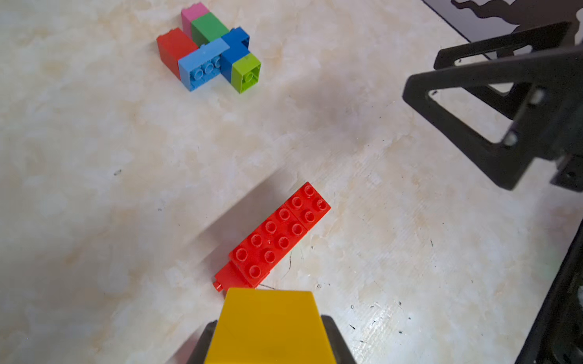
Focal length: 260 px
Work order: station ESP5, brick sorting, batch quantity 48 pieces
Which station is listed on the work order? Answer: ESP5
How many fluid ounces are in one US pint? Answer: 16 fluid ounces
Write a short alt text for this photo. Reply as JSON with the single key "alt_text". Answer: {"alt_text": "Colourful toy building bricks on a pale mottled surface, with black gripper parts at the edge of the view"}
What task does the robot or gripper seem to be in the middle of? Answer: Handling or assembling toy building bricks
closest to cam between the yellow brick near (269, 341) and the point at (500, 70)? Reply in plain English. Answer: Of the yellow brick near (269, 341) and the point at (500, 70), the one in front from the camera's view is the yellow brick near (269, 341).
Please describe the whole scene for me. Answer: Toy building bricks lie on a pale, mottled surface, with a multicoloured cluster near the top left and red bricks near the middle. A yellow object is in the foreground at the bottom, between dark parts that look like gripper fingers. A black angular piece of equipment comes in from the right.
